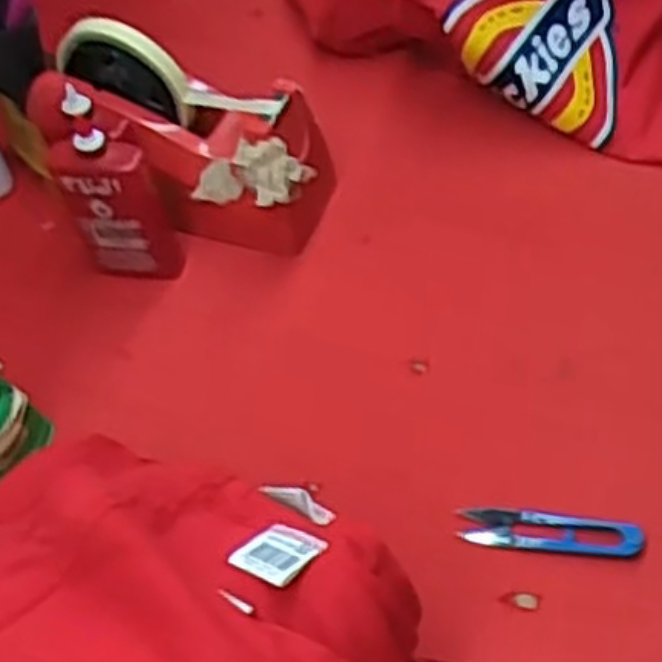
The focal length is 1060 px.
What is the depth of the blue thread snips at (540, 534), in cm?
60.6
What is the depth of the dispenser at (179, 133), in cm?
68.3
